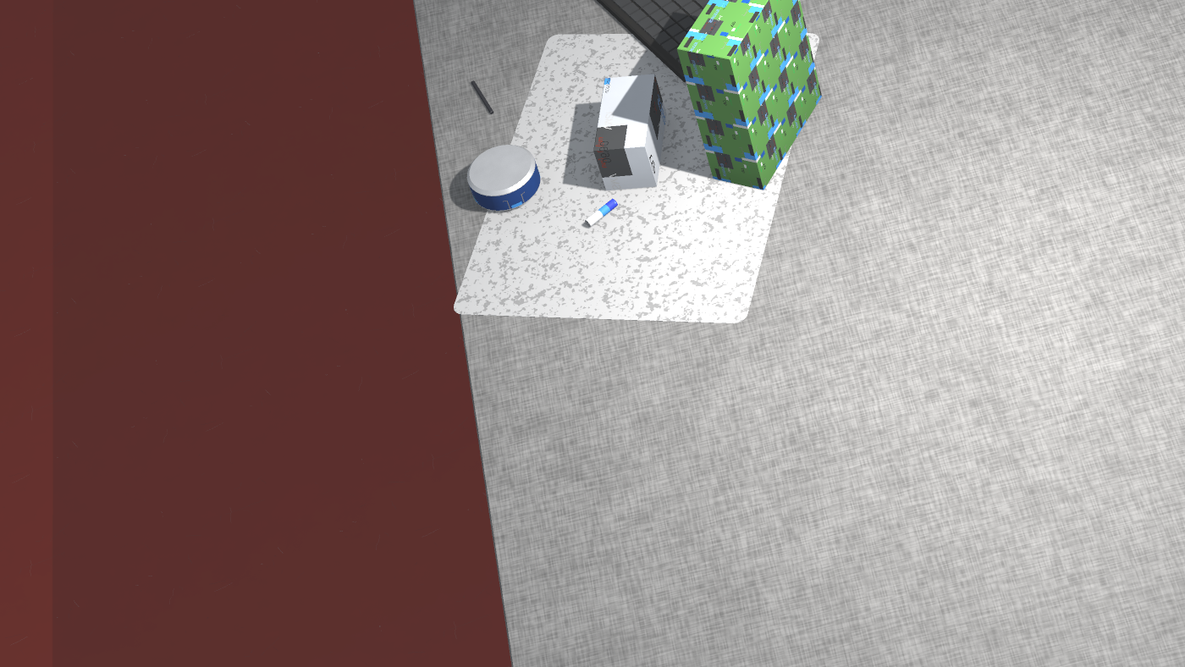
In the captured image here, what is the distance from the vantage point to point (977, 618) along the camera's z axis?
2.608 m

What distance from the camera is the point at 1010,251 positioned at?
2917mm

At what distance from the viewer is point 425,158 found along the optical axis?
181.67 inches

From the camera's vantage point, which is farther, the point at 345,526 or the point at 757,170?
the point at 345,526

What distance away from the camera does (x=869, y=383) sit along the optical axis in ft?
9.313

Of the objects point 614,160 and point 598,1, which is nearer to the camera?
point 614,160

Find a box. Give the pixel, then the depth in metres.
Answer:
(749, 85), 2.970 metres

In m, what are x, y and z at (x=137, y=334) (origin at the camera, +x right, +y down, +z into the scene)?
(-0.782, 0.002, 4.490)

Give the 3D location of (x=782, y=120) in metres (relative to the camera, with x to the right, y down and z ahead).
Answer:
(0.223, -0.250, 3.067)

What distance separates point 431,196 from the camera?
4.547 meters

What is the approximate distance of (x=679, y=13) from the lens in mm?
3281

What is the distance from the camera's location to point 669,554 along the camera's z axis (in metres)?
2.749

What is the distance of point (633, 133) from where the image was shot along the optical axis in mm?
3080

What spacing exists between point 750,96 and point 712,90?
1.76 inches

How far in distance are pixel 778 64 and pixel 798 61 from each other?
54 mm

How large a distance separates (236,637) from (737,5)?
1.510 meters

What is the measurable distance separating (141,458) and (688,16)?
1467 mm

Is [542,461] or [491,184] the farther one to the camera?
[491,184]
